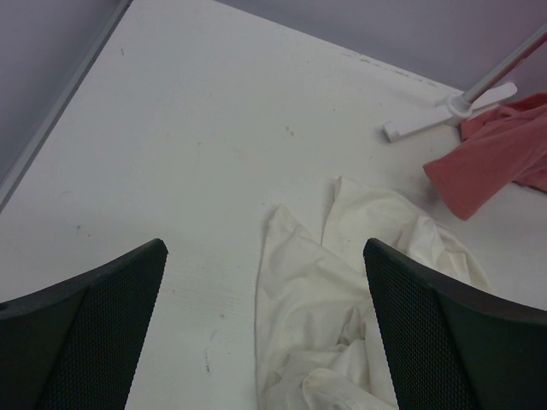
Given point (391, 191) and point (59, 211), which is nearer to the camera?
point (59, 211)

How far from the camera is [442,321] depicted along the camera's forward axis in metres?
0.089

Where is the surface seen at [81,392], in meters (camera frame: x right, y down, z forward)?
(-0.050, 0.047, 0.084)

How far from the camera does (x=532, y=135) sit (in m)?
0.345

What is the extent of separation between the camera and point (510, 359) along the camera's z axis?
64 mm

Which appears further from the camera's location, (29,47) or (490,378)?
(29,47)

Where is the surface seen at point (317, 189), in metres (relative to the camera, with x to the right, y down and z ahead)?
(0.056, -0.027, 0.486)

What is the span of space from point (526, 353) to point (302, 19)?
0.692 metres

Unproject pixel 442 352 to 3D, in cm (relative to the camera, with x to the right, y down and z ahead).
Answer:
(4.4, 3.9, 8.8)

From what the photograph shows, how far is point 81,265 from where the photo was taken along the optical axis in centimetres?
36.4

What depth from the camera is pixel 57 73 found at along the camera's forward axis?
460 millimetres

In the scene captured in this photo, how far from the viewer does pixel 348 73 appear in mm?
612

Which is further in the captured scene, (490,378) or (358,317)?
(358,317)

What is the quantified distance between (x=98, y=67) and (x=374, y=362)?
52.4cm

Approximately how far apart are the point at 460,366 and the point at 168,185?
1.314 ft

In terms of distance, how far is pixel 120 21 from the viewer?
52.4 centimetres

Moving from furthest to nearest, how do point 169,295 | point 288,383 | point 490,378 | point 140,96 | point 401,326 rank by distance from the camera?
1. point 140,96
2. point 169,295
3. point 288,383
4. point 401,326
5. point 490,378

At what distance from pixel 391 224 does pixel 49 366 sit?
0.472 m

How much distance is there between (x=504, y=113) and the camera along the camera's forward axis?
22.88 inches

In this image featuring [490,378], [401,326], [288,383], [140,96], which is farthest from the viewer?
[140,96]

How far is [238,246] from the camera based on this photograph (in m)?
0.419

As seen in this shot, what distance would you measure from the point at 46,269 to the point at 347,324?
1.131 ft

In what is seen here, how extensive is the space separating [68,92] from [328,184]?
0.387 meters
